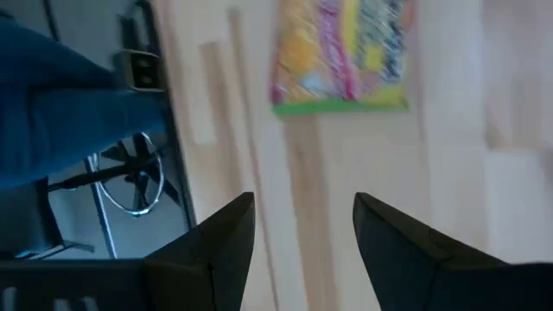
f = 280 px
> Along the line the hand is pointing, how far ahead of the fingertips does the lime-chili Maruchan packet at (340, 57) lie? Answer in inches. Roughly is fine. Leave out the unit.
5
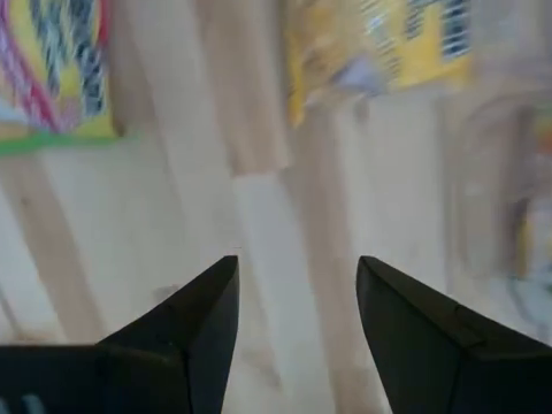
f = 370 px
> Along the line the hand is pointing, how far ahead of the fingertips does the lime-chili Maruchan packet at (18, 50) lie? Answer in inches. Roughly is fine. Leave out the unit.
5
